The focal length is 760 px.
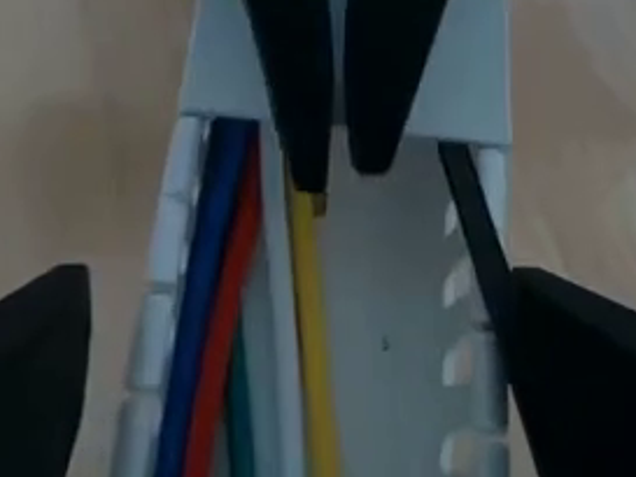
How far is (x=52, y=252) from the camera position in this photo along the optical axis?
15.6cm

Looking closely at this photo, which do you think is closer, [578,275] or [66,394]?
[66,394]

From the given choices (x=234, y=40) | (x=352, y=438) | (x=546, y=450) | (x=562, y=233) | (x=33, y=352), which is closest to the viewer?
(x=33, y=352)

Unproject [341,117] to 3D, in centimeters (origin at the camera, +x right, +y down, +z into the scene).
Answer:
(0.3, -1.8, 11.4)

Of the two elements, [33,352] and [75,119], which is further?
[75,119]

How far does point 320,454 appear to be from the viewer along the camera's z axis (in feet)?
0.46

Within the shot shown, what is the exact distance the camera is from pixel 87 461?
0.468 feet

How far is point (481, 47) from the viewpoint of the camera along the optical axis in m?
0.13

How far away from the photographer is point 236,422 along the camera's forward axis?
139 millimetres

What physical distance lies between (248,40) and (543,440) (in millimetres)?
72

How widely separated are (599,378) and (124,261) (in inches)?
3.87

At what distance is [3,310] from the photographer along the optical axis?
0.09 metres

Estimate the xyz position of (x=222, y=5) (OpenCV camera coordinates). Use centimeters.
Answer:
(-1.6, -3.9, 12.3)

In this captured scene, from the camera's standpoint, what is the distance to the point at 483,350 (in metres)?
0.11

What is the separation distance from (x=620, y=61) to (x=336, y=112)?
0.323 ft

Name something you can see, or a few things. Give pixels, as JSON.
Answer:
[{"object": "yellow cable", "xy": [308, 336]}]

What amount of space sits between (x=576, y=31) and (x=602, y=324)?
0.375ft

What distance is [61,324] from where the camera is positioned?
8.8 centimetres
